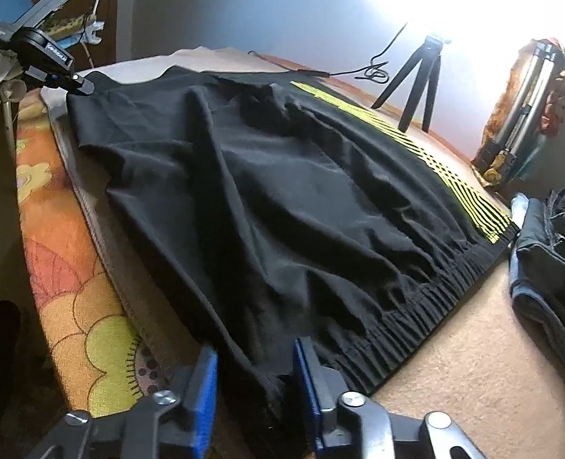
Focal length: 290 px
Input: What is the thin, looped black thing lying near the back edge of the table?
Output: A cable
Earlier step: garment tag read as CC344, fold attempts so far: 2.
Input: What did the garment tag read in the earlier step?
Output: The garment tag read CC344.
Input: Check: the spot at pixel (x=288, y=117) nearer than 0.5 m to camera?
Output: yes
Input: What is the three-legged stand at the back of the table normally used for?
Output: It is normally used to hold a camera or similar device steady.
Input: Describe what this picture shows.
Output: A dark piece of clothing is spread out on a table, with gripper fingers in the foreground and other equipment around it.
Input: Please tell me the depth of the small tripod near (x=418, y=78) as seen from the camera. (in m) Roughly is fine.
Output: 0.39 m
